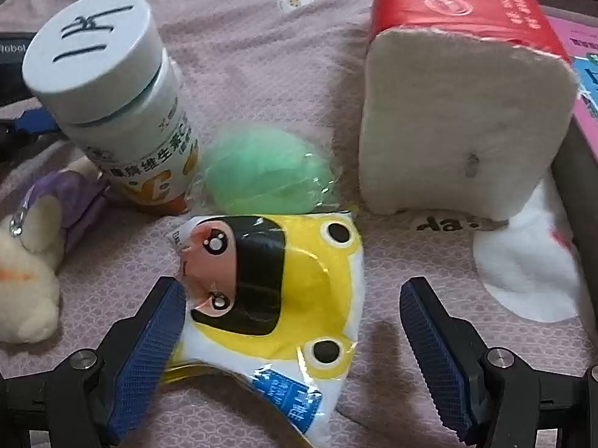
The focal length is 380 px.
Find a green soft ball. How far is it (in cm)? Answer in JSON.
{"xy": [268, 171], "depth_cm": 13.5}
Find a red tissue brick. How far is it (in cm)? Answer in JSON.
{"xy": [455, 59], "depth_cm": 10.0}
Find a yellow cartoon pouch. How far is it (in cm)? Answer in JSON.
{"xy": [272, 303], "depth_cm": 11.4}
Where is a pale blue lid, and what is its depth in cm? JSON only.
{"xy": [114, 84], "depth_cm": 9.7}
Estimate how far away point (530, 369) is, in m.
0.065
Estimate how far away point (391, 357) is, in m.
0.120
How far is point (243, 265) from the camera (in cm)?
11.6
